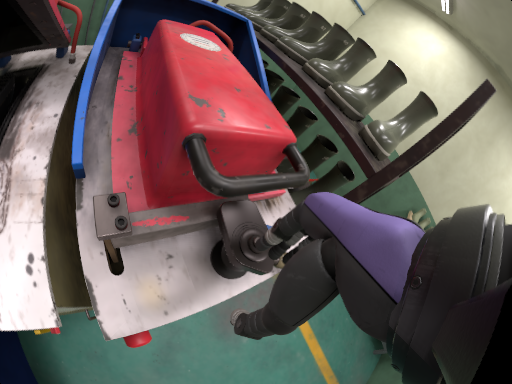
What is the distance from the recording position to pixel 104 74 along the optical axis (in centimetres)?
32.6

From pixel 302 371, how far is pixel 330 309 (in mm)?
661

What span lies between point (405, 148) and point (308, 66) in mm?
1911

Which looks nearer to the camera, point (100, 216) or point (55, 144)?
point (100, 216)

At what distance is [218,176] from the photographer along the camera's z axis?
155 millimetres

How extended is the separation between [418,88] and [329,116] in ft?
7.049

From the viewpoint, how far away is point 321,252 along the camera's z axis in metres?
0.078

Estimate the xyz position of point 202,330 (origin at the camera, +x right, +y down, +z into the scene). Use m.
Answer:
(-0.317, 0.820, 0.903)

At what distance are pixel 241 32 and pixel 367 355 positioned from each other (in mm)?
2913

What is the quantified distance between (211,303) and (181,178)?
7.03 inches

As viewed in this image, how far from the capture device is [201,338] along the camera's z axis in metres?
0.869

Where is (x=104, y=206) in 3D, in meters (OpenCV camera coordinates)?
(-0.166, 0.016, 0.165)

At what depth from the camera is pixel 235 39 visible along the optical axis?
1.797 ft

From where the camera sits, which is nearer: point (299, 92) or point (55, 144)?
point (55, 144)

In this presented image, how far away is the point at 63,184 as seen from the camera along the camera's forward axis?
26.6cm

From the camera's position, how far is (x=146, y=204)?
222 millimetres

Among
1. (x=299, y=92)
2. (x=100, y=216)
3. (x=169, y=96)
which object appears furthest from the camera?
(x=299, y=92)

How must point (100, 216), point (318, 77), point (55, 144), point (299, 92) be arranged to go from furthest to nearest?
point (299, 92), point (318, 77), point (55, 144), point (100, 216)

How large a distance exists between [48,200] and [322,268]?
0.375 metres

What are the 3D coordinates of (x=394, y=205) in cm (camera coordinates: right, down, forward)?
(159.6, 15.6, 181.5)

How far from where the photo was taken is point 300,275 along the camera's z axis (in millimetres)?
76

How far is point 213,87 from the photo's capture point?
0.699 feet

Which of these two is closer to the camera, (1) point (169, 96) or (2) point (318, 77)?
(1) point (169, 96)
